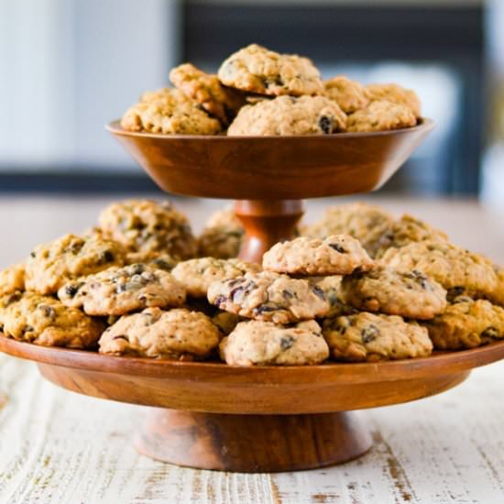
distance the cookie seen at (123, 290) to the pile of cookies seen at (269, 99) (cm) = 14.1
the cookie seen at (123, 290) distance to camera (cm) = 88.2
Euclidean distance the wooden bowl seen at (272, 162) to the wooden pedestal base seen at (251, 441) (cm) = 15.4
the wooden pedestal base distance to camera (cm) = 91.5
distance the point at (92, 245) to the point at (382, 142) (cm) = 17.6
